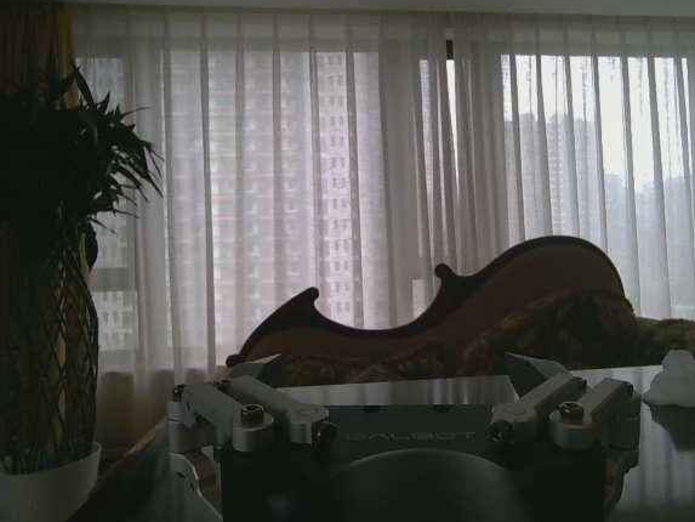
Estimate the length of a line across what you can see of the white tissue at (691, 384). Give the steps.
Physical size ≈ 6.2 cm
Endpoints: (691, 355), (691, 407)
Size in the image = 407 - 355 = 52 px
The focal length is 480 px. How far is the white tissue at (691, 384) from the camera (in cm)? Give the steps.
Distance = focal length · physical size / size in the image = 480 · 6.2 / 52 = 57.2 cm
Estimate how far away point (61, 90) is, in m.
1.624
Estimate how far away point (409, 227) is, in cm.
257.1
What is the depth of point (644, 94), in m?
2.748
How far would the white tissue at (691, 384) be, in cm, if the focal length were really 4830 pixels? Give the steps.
Distance = focal length · physical size / size in the image = 4830 · 6.2 / 52 = 575.9 cm
